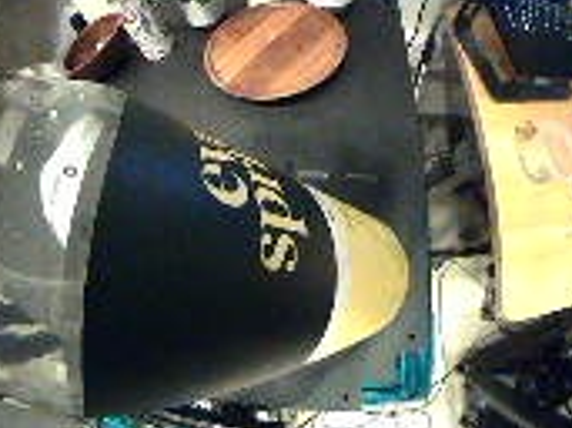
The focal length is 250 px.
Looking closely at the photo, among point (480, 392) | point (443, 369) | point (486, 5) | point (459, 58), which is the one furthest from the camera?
point (443, 369)

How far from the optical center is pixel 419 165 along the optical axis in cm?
35.7

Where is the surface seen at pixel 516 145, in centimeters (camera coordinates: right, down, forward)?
(44.1, -12.8, 34.5)

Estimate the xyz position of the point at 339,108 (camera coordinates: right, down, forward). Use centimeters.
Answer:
(8.8, -17.9, 39.7)

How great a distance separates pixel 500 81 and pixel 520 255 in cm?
36.6

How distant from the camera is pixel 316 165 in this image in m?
0.38

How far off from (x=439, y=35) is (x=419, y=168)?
1.966 feet

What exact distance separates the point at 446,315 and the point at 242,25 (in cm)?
135.9

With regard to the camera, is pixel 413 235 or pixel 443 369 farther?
pixel 443 369

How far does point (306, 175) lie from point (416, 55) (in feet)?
2.35

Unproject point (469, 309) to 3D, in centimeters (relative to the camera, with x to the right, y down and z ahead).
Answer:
(88.2, 49.6, 99.1)

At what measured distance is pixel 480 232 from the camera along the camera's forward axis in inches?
40.30

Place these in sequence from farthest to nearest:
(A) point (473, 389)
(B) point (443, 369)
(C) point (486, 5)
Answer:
(B) point (443, 369)
(A) point (473, 389)
(C) point (486, 5)

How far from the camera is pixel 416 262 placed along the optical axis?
1.090 ft

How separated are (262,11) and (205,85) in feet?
0.64

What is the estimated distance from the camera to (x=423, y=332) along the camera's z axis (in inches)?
12.26

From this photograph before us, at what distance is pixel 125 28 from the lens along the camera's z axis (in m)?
0.38

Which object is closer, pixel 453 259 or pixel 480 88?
pixel 480 88

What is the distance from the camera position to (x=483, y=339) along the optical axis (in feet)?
3.10

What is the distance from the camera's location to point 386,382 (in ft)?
1.04

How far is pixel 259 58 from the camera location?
396 mm

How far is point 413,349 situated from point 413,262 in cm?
13.0

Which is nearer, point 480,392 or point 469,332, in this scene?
point 480,392
